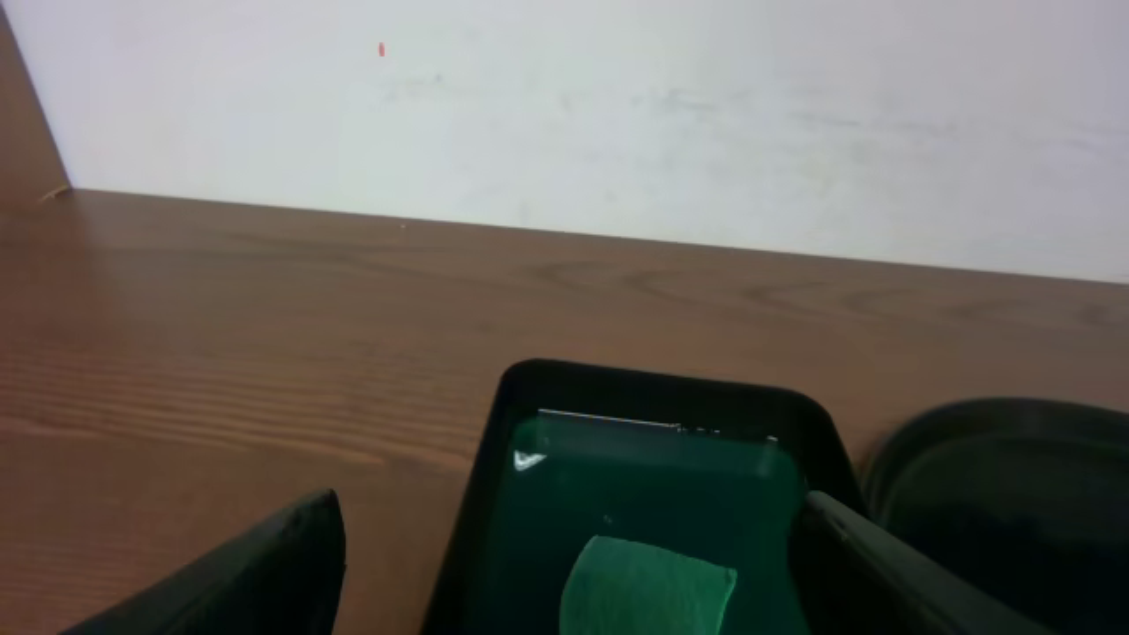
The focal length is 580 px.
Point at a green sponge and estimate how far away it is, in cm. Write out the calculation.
Position in the image: (641, 590)
Edge pixels: (567, 585), (732, 585)
Size in pixels = 732 − 567 = 165 px
Physical size ≈ 7.0 cm
Depth = focal length × physical size ÷ size in pixels = 580 × 7.0 ÷ 165 = 24.6 cm
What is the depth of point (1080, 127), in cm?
54.2
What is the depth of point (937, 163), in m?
0.563
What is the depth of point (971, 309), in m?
0.539
